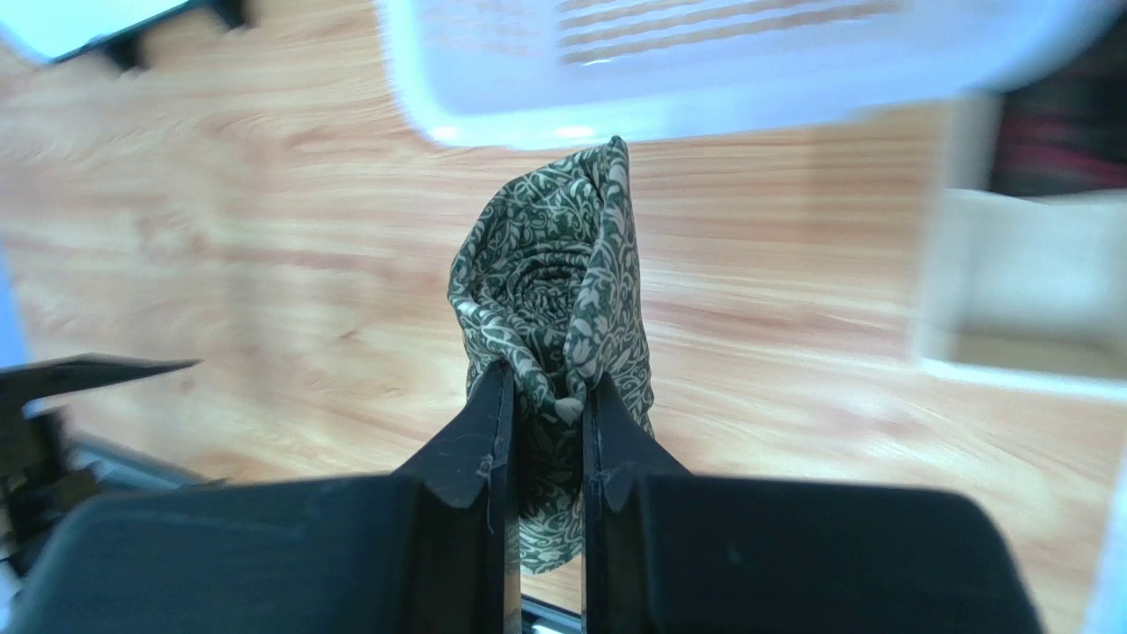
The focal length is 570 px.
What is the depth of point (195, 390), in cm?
61.0
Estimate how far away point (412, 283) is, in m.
0.44
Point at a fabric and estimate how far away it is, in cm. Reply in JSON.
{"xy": [546, 293], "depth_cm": 14.5}
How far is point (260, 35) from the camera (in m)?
0.45
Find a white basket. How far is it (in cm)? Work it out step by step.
Pixel: (522, 73)
Opposite edges: (391, 74), (1037, 74)
Size in the image = 1037 - 391 = 646 px
True size ≈ 36.5 cm
Depth = focal length * true size / size in the image = 570 * 36.5 / 646 = 32.2 cm
